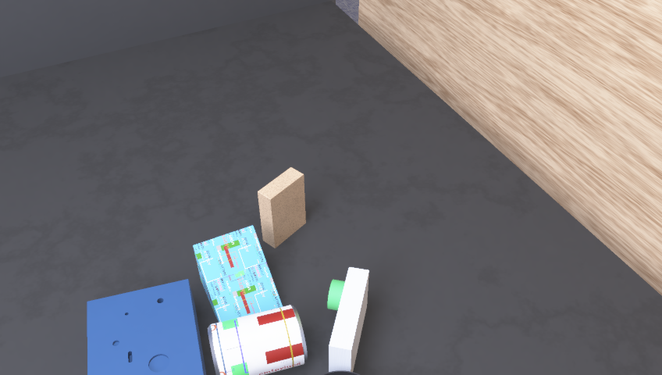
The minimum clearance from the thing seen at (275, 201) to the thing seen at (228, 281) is 34 millimeters.
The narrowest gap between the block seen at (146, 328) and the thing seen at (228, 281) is 20 millimeters.
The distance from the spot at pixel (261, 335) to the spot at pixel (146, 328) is 146 millimeters.
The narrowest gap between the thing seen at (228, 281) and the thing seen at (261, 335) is 19 millimeters.
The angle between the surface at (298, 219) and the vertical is 0°.
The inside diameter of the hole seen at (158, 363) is 24 millimeters.
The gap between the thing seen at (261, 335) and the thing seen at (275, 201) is 143 millimeters.
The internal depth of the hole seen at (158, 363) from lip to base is 3 millimeters.
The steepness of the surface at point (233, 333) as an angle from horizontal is 3°.
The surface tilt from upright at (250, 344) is 60°.
